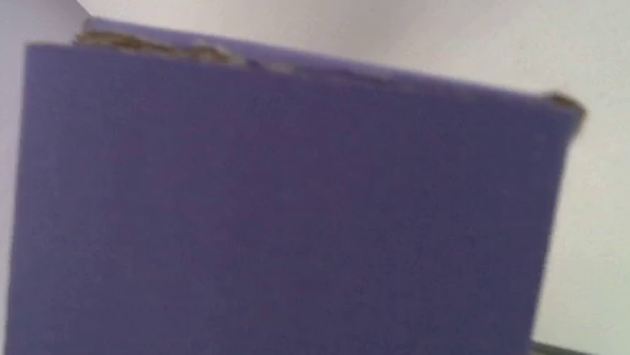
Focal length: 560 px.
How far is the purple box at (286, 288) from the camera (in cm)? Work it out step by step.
Actual span: about 5.3 cm
Endpoints: (12, 267), (534, 307)
Apparent span = sqrt((534 - 12)^2 + (307 - 267)^2) = 524 px
Depth = focal length * actual span / apparent span = 560 * 5.3 / 524 = 5.7 cm
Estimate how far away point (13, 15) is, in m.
0.724
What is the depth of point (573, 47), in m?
0.215
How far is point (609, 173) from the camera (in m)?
0.252
